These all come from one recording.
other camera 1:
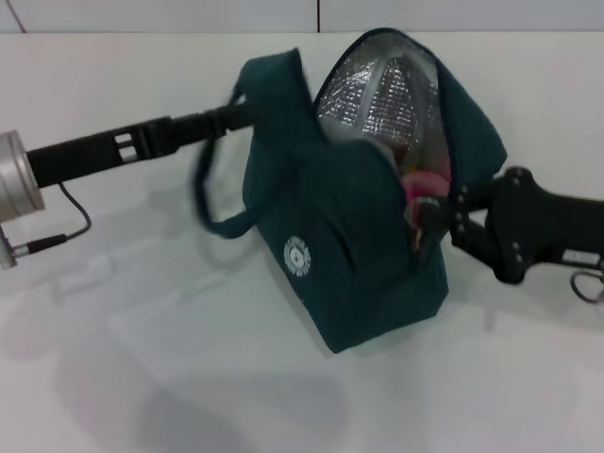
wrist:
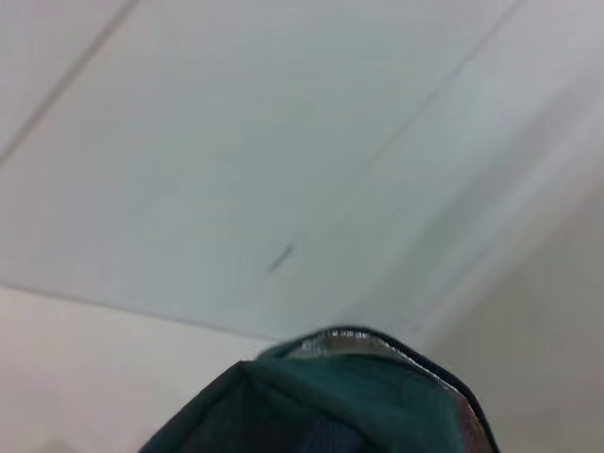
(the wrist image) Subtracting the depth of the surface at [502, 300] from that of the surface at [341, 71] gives -1152mm.
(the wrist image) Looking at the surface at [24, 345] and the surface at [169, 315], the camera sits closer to the surface at [24, 345].
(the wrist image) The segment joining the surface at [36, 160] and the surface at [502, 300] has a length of 1526mm.
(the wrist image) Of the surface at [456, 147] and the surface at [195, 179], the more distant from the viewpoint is the surface at [456, 147].
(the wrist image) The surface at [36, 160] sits 397mm from the camera.
